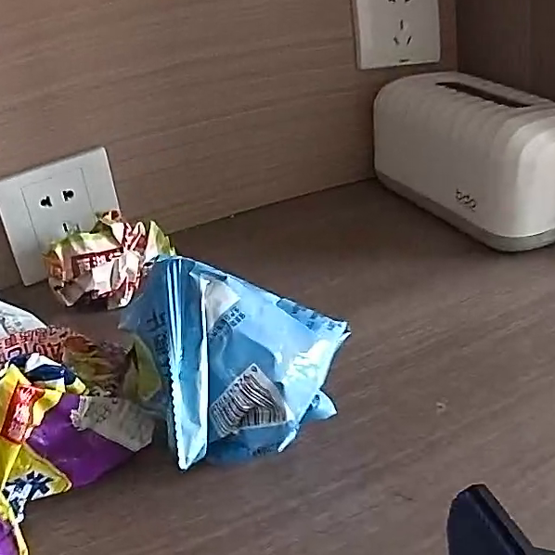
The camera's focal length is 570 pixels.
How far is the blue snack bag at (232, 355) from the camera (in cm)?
21.5
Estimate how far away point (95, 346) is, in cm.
24.3
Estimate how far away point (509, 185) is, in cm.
32.0
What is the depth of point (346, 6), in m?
0.38
